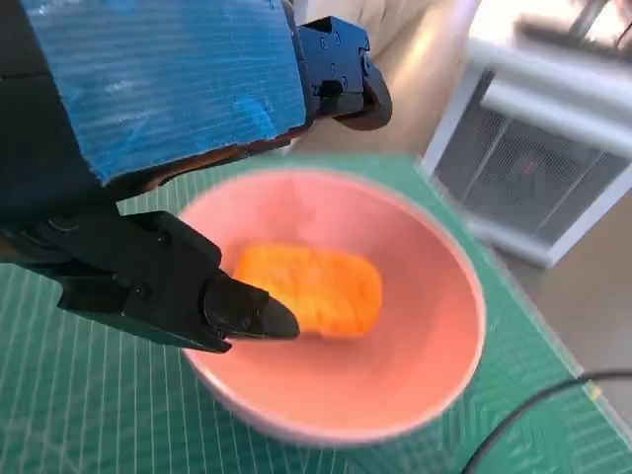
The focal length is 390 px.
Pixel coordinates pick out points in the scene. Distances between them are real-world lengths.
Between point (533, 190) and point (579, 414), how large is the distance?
3.338 ft

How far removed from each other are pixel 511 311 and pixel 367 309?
0.617 ft

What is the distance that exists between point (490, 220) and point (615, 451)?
1.094 metres

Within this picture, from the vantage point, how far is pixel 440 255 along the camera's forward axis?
0.949 ft

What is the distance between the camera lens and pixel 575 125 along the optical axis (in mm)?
942

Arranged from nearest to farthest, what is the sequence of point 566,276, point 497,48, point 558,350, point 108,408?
point 108,408 < point 558,350 < point 497,48 < point 566,276

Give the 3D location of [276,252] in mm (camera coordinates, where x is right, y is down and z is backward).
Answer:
(-30, 10, -304)

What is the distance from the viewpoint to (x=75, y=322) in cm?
28.7

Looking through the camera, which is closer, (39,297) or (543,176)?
(39,297)

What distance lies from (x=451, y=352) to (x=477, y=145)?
3.509 ft

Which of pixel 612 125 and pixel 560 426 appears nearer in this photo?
pixel 560 426

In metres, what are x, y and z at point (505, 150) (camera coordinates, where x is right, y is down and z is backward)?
(0.565, -0.264, -1.142)

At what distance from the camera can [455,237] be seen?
460mm

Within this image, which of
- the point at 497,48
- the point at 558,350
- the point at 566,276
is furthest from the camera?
the point at 566,276

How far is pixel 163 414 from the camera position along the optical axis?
0.254m

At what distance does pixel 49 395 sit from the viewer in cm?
24.8

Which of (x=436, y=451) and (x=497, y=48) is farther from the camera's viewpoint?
(x=497, y=48)

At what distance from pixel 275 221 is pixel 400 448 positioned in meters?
0.192

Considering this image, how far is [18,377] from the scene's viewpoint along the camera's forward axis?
25.1 cm

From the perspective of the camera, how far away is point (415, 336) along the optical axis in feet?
0.910

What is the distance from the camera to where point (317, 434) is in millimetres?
176

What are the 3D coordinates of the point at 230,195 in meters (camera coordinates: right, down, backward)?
(-0.061, -0.032, -0.281)

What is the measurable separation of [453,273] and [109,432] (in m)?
0.251
